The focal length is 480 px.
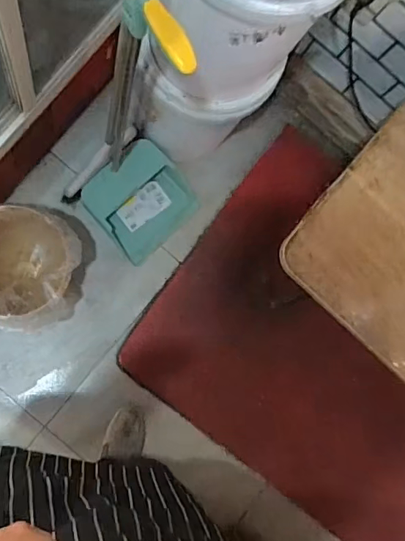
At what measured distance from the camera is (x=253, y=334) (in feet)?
5.087

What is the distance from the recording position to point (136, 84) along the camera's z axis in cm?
122.8

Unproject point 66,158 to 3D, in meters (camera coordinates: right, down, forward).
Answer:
(-0.395, -0.315, 1.355)

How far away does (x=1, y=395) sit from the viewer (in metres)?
1.231

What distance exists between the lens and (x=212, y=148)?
56.04 inches

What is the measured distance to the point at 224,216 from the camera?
1.484m

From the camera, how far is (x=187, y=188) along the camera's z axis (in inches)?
56.11

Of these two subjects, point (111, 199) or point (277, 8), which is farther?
point (111, 199)

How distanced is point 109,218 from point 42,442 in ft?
2.125

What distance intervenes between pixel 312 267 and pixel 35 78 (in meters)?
0.770

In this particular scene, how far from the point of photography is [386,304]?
1045 mm

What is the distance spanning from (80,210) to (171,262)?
1.001 feet

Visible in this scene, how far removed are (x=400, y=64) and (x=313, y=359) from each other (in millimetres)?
818

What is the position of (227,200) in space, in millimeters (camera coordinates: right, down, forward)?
(62, -202, 1480)

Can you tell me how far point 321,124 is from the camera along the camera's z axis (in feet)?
4.817

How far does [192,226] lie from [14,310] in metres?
0.597

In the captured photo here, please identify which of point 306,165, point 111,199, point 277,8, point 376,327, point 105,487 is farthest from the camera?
point 306,165

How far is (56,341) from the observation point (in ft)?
4.225

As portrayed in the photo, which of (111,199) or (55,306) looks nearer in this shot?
(55,306)

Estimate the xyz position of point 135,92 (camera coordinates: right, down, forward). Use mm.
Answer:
(-177, -445, 1242)

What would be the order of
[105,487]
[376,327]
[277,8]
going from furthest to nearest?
[376,327] → [277,8] → [105,487]

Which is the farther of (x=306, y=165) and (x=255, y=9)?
(x=306, y=165)

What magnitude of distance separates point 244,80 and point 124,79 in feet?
1.029
